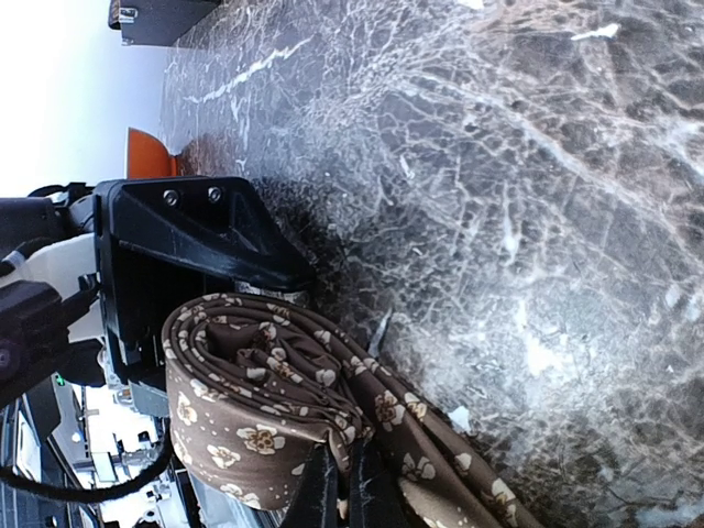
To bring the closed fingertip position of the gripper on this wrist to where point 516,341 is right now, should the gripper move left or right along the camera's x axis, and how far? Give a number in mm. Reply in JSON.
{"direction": "right", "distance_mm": 31}

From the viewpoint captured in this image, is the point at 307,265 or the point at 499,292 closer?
the point at 499,292

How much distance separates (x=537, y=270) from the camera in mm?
58

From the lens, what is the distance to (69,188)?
223mm

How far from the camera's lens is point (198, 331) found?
0.099 meters

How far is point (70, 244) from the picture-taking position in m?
0.134

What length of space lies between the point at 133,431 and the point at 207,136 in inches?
150.77

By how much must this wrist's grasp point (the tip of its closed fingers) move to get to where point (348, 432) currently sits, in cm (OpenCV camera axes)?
(0.1, -1.2, -1.1)

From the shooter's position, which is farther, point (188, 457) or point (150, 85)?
point (150, 85)

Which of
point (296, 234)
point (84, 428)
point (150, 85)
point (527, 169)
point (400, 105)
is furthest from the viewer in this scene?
point (84, 428)

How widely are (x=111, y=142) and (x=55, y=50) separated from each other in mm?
207

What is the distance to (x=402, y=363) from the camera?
90mm

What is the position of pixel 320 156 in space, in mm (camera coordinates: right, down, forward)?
(-7, -34, 115)

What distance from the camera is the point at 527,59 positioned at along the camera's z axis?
0.176ft

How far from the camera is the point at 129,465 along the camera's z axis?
8.849ft

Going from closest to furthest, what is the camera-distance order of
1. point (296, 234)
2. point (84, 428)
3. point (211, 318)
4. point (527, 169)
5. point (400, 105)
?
point (527, 169) < point (400, 105) < point (211, 318) < point (296, 234) < point (84, 428)

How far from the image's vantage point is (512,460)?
6.2 centimetres

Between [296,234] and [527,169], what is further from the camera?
[296,234]

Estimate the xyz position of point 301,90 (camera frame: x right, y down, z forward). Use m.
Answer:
(-0.014, -0.061, 0.122)

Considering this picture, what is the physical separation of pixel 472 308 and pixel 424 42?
59mm

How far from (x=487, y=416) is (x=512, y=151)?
5.1cm

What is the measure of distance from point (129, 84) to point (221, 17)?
0.461m

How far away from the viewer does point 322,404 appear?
0.089 m

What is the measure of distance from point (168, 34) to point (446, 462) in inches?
18.97

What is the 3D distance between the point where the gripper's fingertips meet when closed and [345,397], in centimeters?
1.7

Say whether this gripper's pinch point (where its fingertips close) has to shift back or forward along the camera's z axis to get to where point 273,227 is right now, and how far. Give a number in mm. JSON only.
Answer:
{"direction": "forward", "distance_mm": 41}

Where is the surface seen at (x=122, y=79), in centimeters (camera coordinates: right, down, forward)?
(-38.6, -32.6, 53.2)
